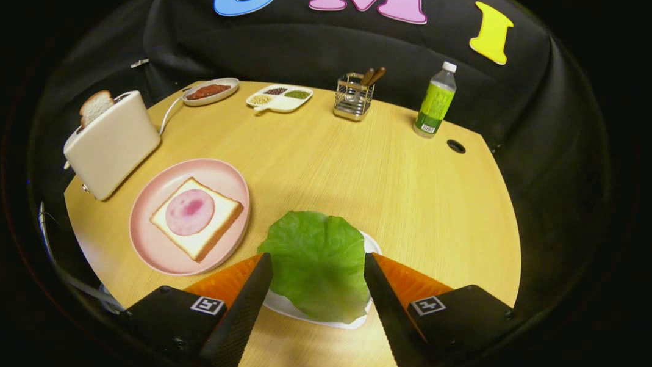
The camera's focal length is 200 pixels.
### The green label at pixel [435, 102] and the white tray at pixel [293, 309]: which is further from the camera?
green label

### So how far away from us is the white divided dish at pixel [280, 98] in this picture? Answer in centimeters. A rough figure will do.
48

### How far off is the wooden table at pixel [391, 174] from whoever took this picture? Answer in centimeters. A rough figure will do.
33

